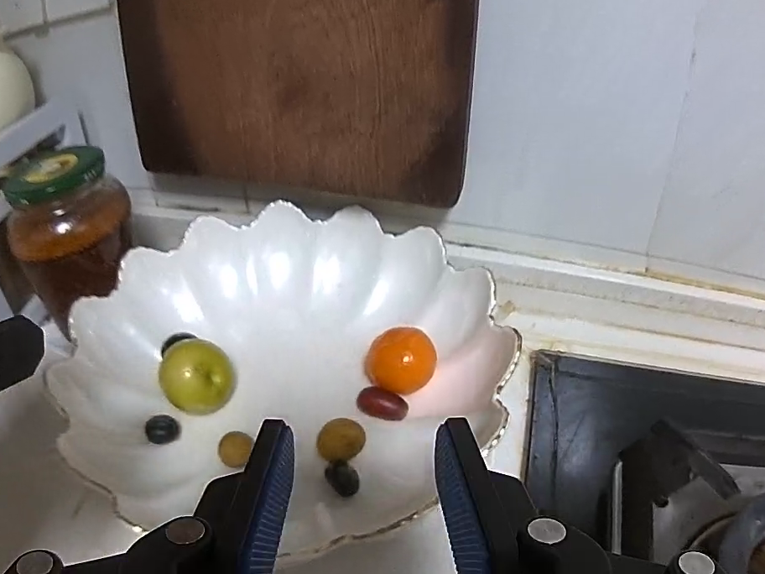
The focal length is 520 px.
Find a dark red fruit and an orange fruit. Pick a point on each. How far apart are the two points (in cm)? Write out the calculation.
Dark red fruit: pixel (381, 404), depth: about 31.1 cm
Orange fruit: pixel (399, 360), depth: about 31.5 cm
Offset across the image: about 2.9 cm
Depth offset = 31.5 - 31.1 = 0.4 cm
Total distance = sqrt(offset across the image^2 + depth offset^2) = sqrt(2.9^2 + 0.4^2) = 2.9 cm
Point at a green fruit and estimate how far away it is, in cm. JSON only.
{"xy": [195, 376], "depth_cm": 29.7}
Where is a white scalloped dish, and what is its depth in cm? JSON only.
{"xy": [290, 263], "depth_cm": 40.4}
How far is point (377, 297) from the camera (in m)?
0.392
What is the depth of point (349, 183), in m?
0.360
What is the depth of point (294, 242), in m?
0.403
